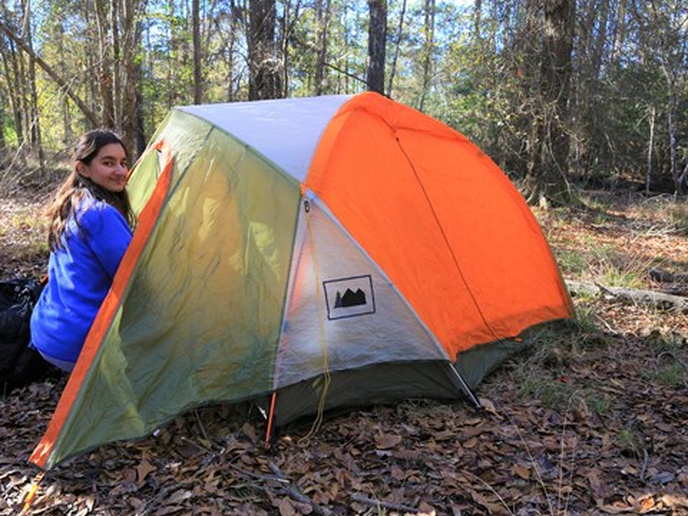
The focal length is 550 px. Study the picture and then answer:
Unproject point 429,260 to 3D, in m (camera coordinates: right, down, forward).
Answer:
(0.55, 0.01, 3.60)

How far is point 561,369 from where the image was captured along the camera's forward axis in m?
3.94

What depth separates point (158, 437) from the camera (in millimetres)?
2962

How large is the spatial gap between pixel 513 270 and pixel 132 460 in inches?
114

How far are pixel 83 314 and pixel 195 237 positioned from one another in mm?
757

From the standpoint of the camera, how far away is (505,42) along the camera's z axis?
999cm

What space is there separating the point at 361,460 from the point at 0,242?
19.7 ft

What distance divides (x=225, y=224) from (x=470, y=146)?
219cm

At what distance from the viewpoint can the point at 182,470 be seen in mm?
2714

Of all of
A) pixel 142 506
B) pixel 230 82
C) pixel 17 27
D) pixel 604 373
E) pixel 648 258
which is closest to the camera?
pixel 142 506

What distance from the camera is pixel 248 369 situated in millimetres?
3003

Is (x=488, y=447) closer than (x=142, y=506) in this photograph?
No

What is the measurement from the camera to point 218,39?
1557 centimetres

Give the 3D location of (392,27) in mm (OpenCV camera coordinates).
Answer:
(2353, -11359, 27272)

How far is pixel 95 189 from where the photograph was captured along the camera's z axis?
3.11 meters

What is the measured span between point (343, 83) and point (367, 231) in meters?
28.8

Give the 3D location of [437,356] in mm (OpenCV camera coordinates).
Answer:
(549, 577, 3255)

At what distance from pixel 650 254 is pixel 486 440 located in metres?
5.42

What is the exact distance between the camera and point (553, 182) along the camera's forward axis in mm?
10048

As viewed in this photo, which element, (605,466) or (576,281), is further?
(576,281)

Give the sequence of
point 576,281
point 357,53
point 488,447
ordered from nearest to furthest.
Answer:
point 488,447 → point 576,281 → point 357,53

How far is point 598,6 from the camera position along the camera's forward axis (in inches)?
375

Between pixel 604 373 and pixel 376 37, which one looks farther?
pixel 376 37
